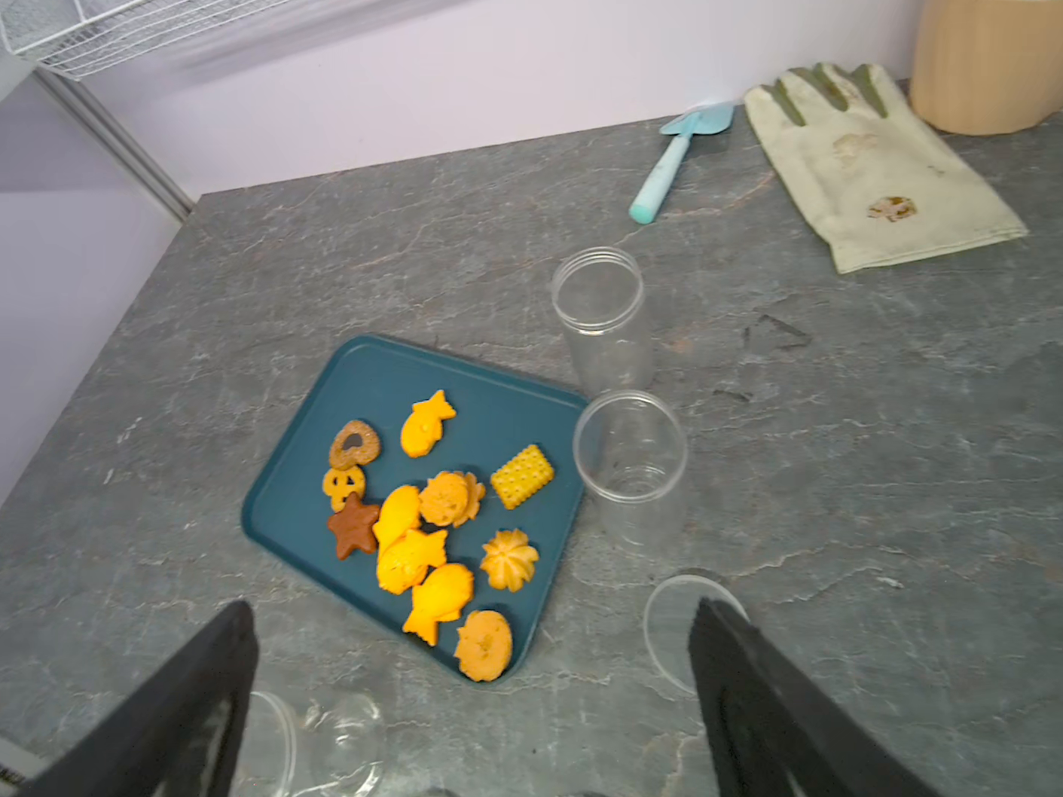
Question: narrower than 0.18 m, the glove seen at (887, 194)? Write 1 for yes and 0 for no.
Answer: 1

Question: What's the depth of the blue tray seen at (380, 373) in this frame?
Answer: 54.8 cm.

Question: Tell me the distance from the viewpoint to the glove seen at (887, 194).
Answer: 45.4 cm.

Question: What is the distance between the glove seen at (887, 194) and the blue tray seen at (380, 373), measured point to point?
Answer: 50.4 cm.

